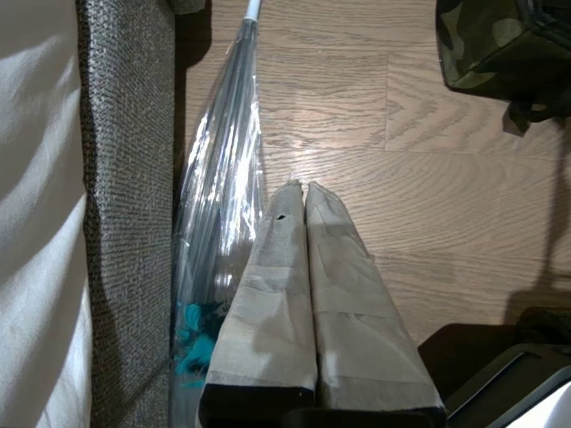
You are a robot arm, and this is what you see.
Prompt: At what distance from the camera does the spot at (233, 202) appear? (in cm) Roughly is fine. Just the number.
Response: 55

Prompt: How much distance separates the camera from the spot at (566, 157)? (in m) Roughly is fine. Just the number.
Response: 0.60

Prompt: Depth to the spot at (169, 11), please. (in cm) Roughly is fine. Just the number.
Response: 44

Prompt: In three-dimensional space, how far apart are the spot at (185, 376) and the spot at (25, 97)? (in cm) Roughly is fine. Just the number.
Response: 40

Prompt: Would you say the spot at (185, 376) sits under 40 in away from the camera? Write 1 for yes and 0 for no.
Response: 1

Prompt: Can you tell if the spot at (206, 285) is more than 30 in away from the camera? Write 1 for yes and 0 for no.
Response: 0

